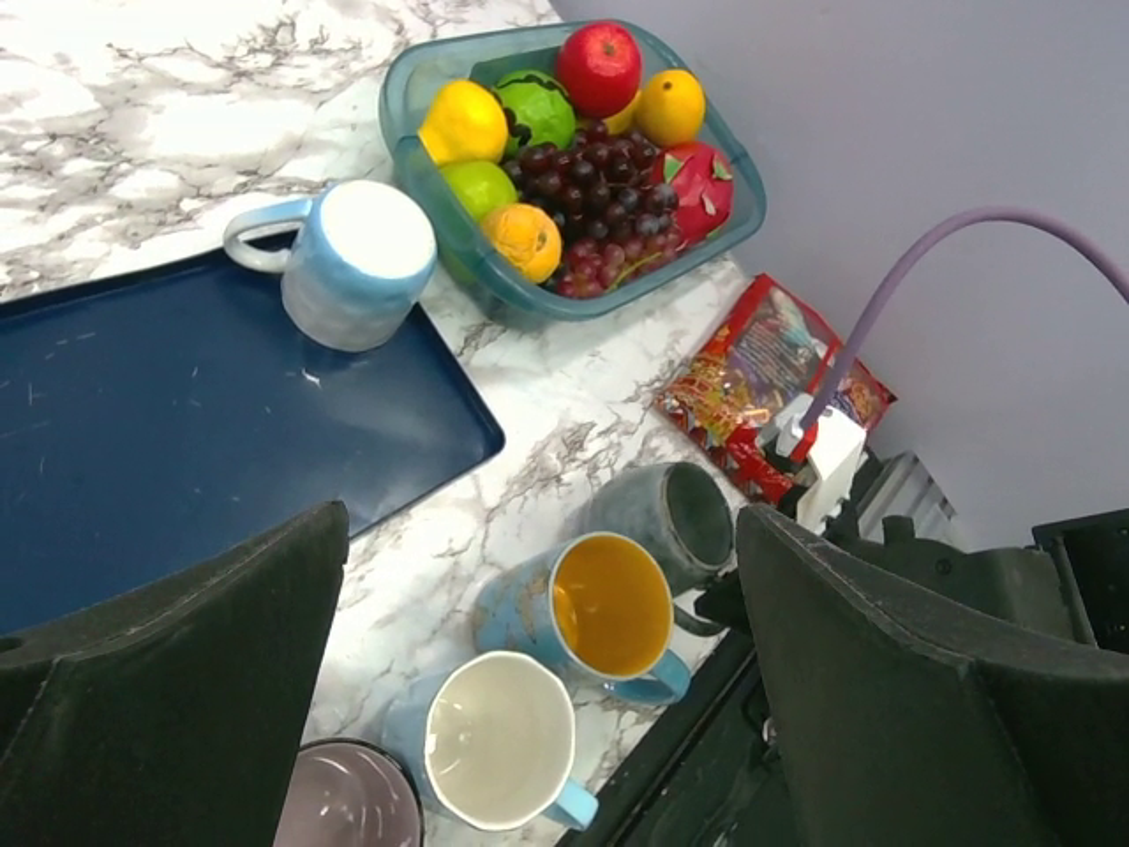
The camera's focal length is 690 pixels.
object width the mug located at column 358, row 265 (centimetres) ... 11
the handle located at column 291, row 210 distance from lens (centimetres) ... 42
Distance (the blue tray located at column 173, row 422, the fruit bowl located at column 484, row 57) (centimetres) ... 38
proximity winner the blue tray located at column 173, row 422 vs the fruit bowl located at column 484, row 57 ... blue tray
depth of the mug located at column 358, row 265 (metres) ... 0.42
